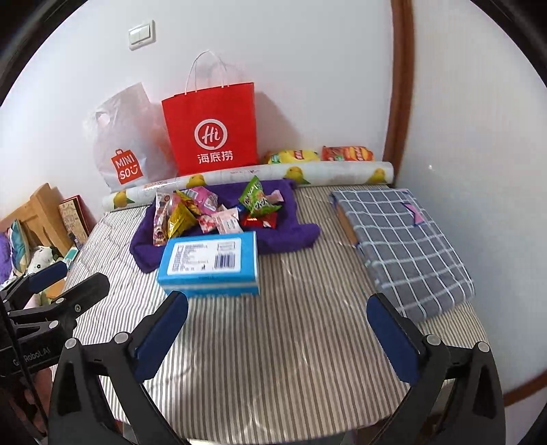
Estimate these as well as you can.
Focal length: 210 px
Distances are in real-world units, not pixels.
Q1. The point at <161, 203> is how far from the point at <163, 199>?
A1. 0.8 cm.

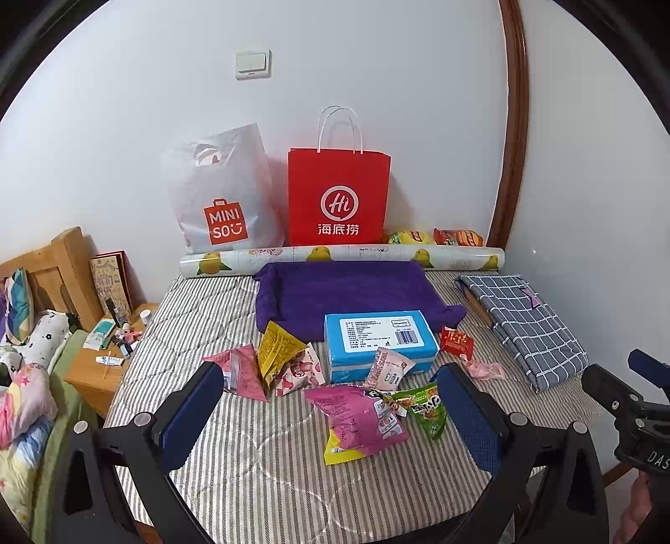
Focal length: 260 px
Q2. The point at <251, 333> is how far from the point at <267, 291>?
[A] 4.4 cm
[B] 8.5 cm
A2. [B] 8.5 cm

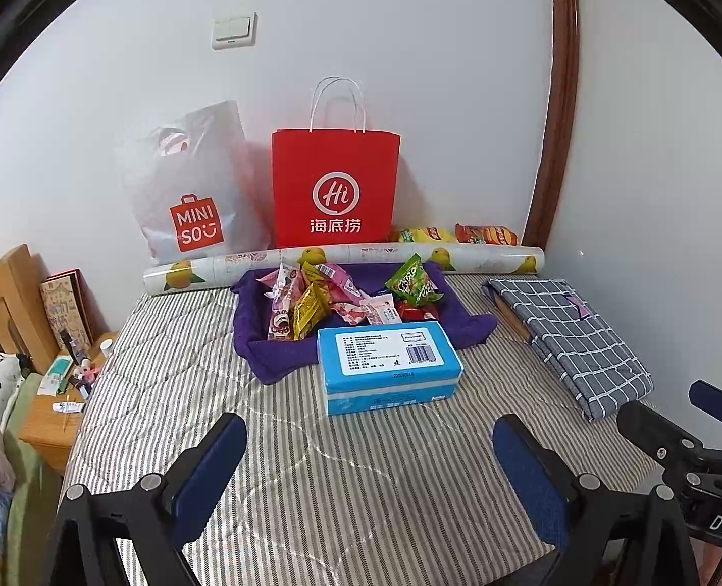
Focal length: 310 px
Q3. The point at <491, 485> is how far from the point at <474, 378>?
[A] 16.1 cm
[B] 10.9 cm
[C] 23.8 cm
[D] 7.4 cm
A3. [A] 16.1 cm

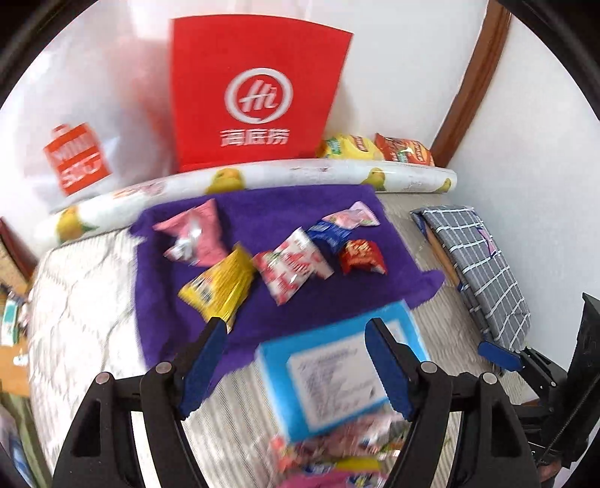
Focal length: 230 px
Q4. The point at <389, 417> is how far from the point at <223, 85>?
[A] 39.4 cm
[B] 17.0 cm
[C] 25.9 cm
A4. [A] 39.4 cm

